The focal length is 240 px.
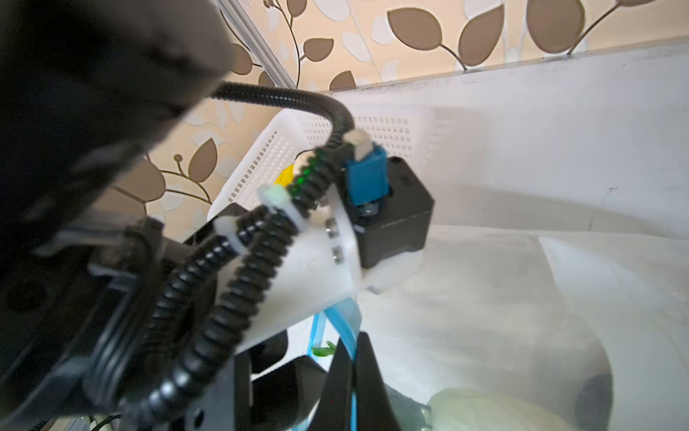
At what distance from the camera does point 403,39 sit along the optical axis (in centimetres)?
49.9

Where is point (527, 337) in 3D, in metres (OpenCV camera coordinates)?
(0.176, 0.122, 0.244)

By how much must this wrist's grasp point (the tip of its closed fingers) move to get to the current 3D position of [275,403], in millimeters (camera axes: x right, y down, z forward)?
(-31, 25, 6)

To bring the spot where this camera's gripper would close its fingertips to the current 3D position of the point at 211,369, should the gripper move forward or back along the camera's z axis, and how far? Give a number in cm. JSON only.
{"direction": "back", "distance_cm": 3.5}

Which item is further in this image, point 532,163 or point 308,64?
point 308,64

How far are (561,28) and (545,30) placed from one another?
20 millimetres

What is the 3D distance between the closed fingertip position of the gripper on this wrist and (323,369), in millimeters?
40

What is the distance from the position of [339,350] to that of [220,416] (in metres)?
0.044

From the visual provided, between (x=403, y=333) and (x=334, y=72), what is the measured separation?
2.006ft

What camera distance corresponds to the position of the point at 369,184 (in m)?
0.080

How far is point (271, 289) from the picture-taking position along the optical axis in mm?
90

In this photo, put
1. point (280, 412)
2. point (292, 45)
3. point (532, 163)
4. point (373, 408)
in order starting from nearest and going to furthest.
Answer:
1. point (373, 408)
2. point (280, 412)
3. point (532, 163)
4. point (292, 45)

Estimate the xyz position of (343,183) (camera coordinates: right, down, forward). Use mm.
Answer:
(-3, -8, 82)

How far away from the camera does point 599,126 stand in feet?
1.021

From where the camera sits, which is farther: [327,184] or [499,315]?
[499,315]

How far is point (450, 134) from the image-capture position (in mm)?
411

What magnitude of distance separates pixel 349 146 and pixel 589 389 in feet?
0.974

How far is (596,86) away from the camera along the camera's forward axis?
1.110 feet

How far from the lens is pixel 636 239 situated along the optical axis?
9.58 inches

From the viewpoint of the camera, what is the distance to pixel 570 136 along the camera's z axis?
0.321m

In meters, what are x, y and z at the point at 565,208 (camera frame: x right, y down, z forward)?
(0.249, -0.001, 0.284)

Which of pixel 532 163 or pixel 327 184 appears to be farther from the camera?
pixel 532 163

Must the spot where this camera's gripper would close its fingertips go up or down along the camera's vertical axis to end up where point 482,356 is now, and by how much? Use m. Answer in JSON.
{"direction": "down", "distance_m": 0.094}

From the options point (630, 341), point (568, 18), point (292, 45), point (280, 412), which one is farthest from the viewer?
point (292, 45)

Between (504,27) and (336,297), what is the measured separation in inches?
20.63

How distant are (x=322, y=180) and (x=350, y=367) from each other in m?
0.055

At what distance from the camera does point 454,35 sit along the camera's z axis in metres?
0.453
